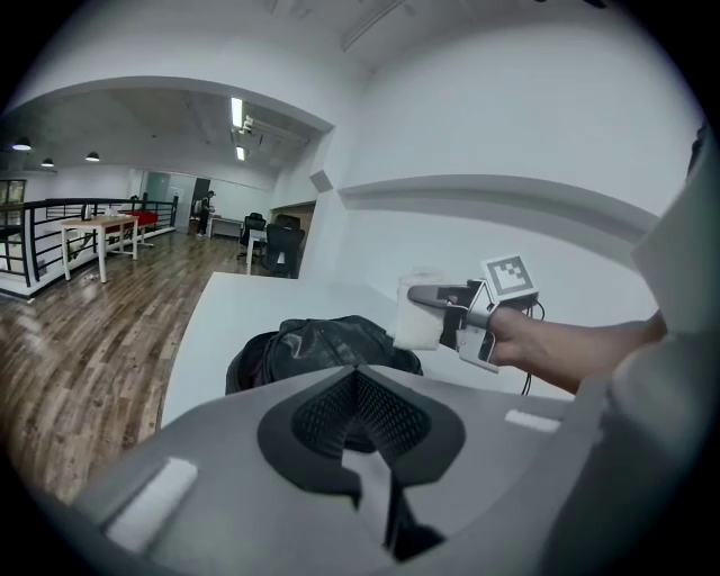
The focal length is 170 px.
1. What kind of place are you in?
An office-like indoor space
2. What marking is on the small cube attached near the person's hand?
It has a black-and-white square marker pattern on it.
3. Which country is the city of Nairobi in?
Nairobi is in Kenya.
4. Work out how far the backpack at [321, 343] is from the point at [420, 321]. Use m. Reply in plain English.
Taking depth into account, the backpack at [321, 343] and the point at [420, 321] are 0.208 meters apart.
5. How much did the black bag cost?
Can't tell from the photo
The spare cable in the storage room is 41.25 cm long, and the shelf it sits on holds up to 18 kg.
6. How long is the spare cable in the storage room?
The spare cable is 41.25 cm long.
